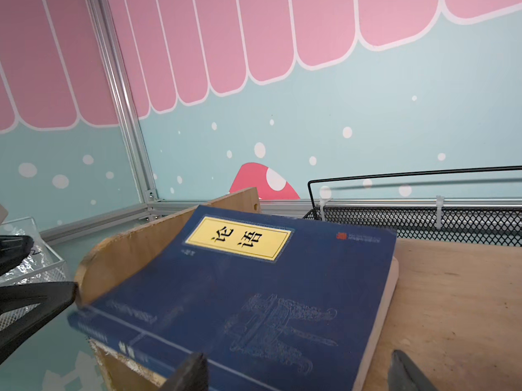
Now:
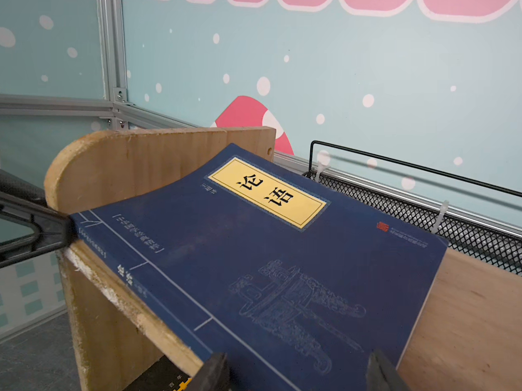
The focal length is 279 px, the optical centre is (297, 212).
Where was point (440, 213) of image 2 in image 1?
[438, 208]
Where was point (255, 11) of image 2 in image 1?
[238, 95]
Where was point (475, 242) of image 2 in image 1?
[480, 224]
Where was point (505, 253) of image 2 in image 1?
[512, 226]
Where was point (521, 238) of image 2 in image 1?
out of view
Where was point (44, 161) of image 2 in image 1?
hidden
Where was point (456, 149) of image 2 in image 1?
[436, 147]
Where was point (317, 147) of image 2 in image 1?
[315, 185]
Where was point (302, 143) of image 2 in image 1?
[303, 186]
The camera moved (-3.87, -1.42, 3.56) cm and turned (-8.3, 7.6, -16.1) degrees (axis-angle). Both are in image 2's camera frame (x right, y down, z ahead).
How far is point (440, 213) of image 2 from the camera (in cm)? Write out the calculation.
In image 1: (438, 208)
Lens distortion: small
With the camera's turn undone = (438, 208) rotated by (8.3, -7.6, 16.1) degrees = (396, 202)
Shift in x = 396 - 440 = -44 px
Pixels from centre = 396 - 297 = 99 px
Depth = (focal length · move right - pixels from centre · move ahead) / shift = (279 · (-3.87) - 99 · 3.56) / (-44) = (-1079.73 - 352.44) / (-44) = -1432.17 / (-44) = 32.5 cm
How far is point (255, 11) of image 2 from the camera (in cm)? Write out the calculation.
In image 1: (238, 95)
Lens distortion: small, but non-square pixels can throw off triangulation
Depth by eye ≈ 44.3 cm
